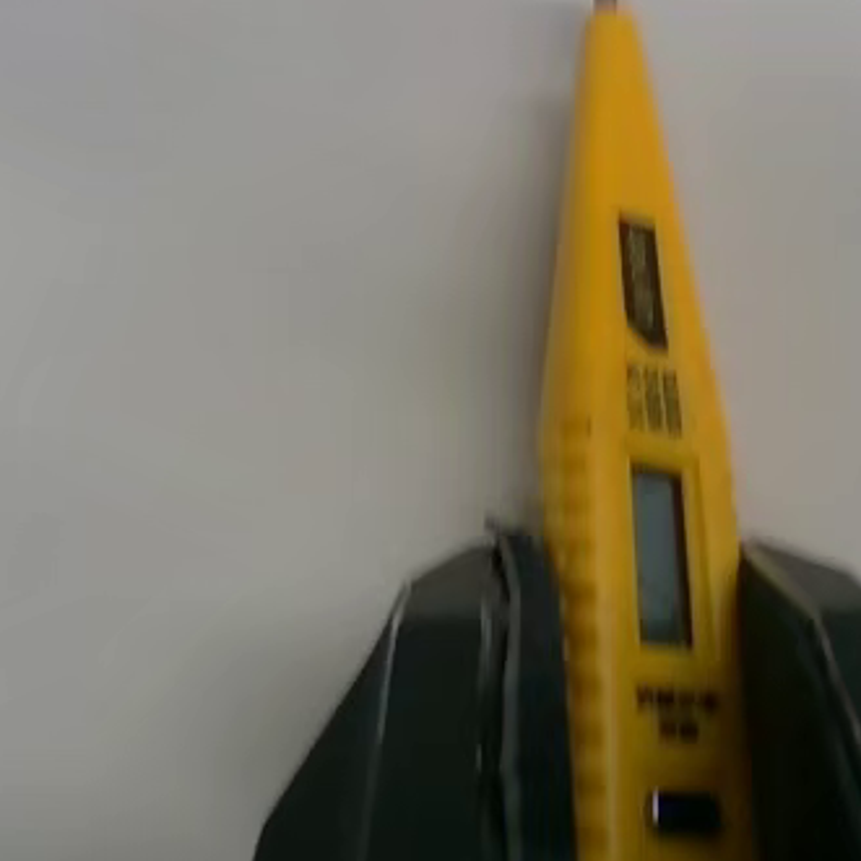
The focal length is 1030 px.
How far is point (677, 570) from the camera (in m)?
0.088
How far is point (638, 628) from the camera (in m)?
0.085
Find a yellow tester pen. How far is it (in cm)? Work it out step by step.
Position in the image: (638, 565)
Edge pixels: (547, 538), (734, 525)
Apparent span = sqrt((734 - 547)^2 + (538 - 525)^2) = 187 px
Real span ≈ 1.7 cm
Distance = focal length * real span / apparent span = 1030 * 1.7 / 187 = 9.4 cm
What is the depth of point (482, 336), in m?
0.110
